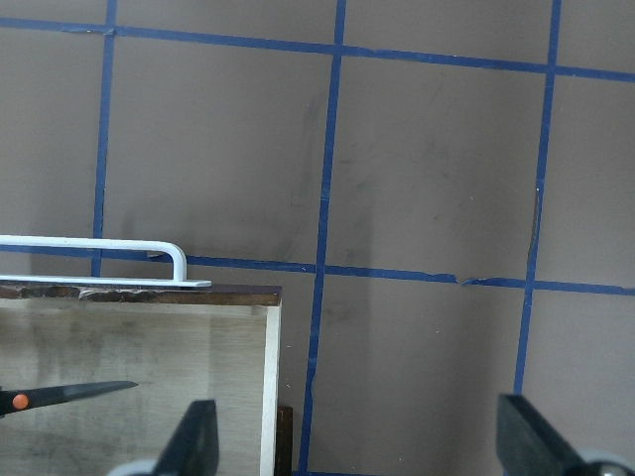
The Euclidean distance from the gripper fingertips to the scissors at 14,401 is 11 in.
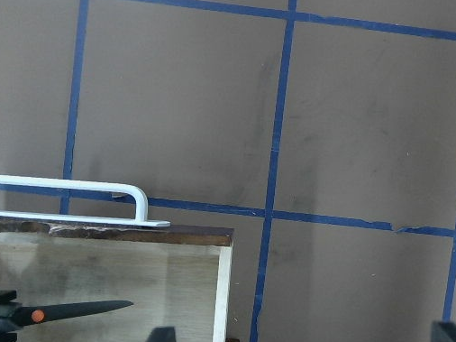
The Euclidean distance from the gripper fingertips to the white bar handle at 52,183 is 11 in.
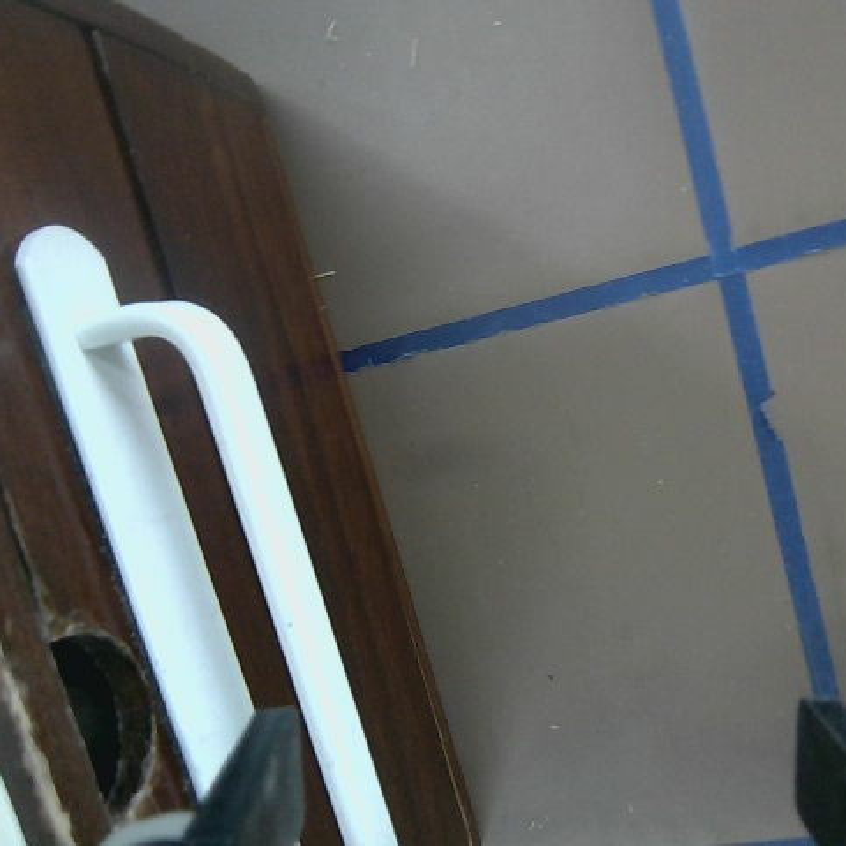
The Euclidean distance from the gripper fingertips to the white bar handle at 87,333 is 5 in.
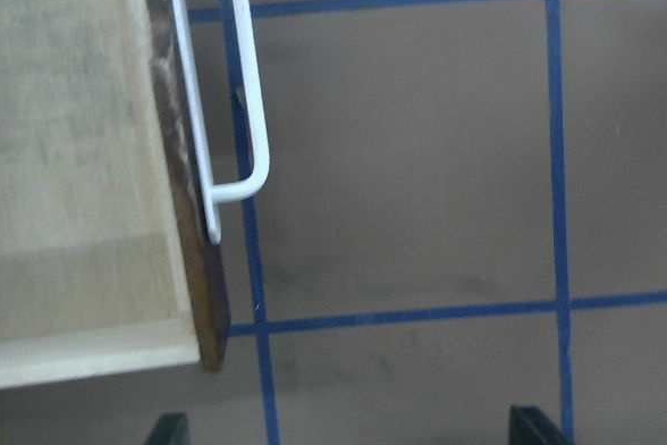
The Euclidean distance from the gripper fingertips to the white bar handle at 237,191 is 5 in.
